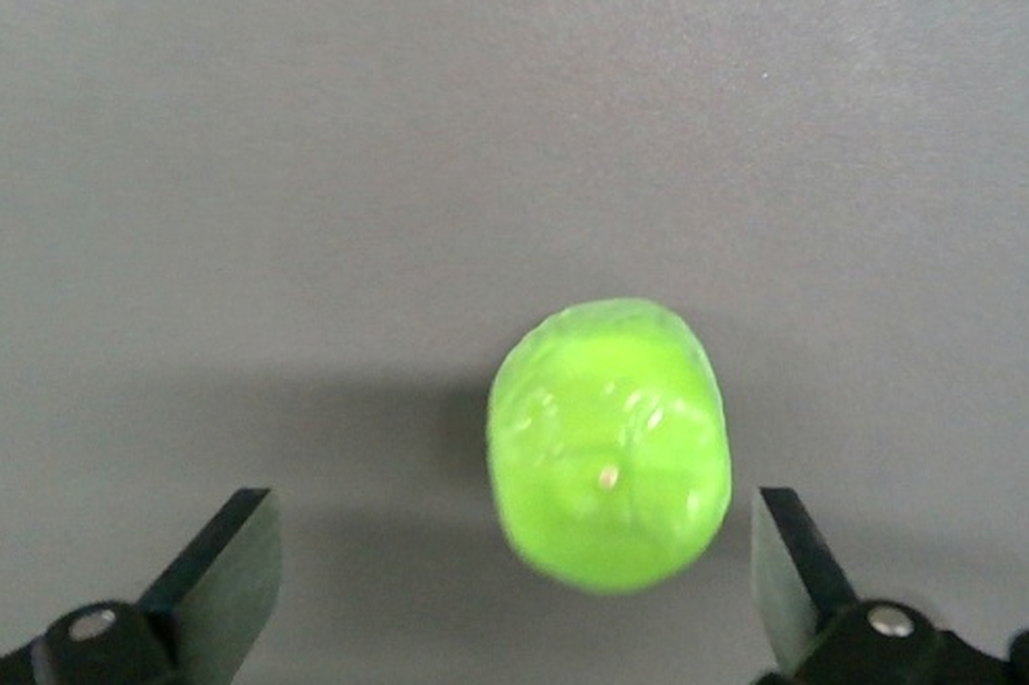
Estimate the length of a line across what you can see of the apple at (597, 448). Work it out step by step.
Physical size ≈ 5.9 cm
Endpoints: (487, 464), (724, 430)
Apparent size = √((724 − 487)² + (464 − 430)²) = 239 px
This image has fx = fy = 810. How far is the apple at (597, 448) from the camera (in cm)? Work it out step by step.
Distance from the camera = focal length × physical size / apparent size = 810 × 5.9 / 239 = 20.0 cm
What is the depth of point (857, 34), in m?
0.245
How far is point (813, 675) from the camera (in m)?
0.090
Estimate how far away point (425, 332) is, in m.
0.254
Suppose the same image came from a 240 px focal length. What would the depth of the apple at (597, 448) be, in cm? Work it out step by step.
Distance from the camera = focal length × physical size / apparent size = 240 × 5.9 / 239 = 5.9 cm
